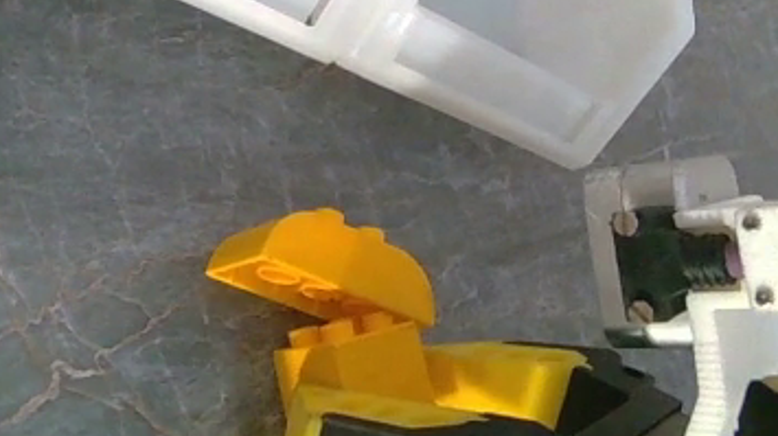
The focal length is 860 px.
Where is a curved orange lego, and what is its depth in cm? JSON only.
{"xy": [316, 264], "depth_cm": 24.0}
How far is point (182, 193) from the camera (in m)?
0.258
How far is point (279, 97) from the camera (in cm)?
29.0
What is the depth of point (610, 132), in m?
0.323
